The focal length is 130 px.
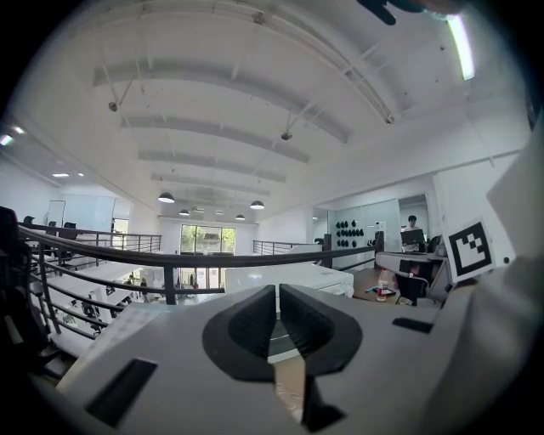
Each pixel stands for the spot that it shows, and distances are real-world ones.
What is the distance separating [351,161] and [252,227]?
5.175m

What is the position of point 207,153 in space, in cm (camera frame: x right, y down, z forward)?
(-208.8, -206.9, 353.5)

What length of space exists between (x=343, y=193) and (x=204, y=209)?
600.5 cm

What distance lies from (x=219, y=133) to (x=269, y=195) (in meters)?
3.700

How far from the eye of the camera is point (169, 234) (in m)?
5.332

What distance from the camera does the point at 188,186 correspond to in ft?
16.635

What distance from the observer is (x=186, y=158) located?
3.523 meters

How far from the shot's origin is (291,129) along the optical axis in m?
2.673

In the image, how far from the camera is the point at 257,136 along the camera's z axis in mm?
3010

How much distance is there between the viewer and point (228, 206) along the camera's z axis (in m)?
6.387

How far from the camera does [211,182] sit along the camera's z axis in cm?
497.2

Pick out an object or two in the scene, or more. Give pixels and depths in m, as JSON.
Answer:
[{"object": "white oven", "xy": [289, 276], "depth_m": 0.428}]

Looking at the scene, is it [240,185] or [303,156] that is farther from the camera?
[240,185]

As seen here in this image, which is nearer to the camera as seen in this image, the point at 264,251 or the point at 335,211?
the point at 335,211

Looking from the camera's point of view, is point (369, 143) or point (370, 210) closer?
point (369, 143)

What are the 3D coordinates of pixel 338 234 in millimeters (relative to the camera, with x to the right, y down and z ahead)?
(2563, 616, 4727)

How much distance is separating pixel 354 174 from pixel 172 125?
14.535 ft

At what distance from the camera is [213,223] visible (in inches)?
235.68
